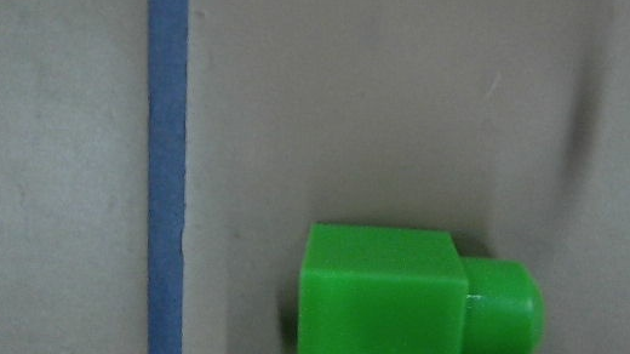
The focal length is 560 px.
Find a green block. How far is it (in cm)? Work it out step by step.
Position in the image: (393, 304)
Edge pixels: (298, 347), (529, 352)
Apparent span = sqrt((529 - 298)^2 + (352 - 347)^2) = 231 px
Physical span: about 5.4 cm
Depth = focal length * physical span / apparent span = 560 * 5.4 / 231 = 13.1 cm
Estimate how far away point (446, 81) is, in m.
0.143
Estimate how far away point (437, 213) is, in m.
0.153
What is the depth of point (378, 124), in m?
0.147
